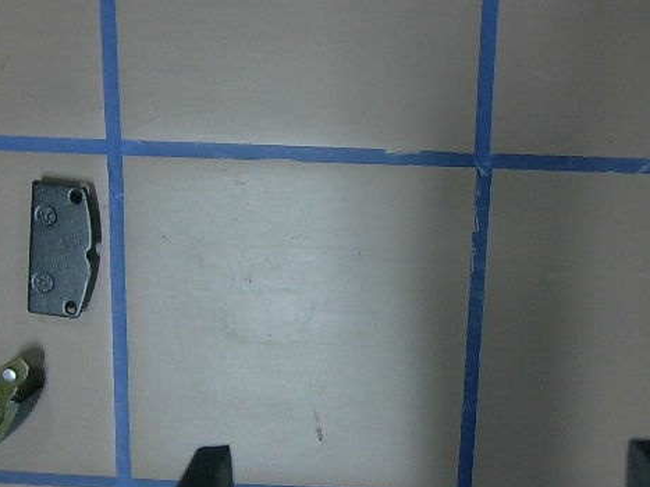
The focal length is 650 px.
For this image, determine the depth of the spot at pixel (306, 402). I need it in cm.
Around 45.0 centimetres

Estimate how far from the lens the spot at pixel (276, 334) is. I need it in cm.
Around 44.3 centimetres

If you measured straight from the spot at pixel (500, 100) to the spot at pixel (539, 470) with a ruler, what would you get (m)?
Around 0.256 metres

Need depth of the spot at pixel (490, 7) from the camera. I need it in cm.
Around 38.9 centimetres

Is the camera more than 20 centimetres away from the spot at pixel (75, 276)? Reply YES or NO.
YES

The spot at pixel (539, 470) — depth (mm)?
Around 443 millimetres

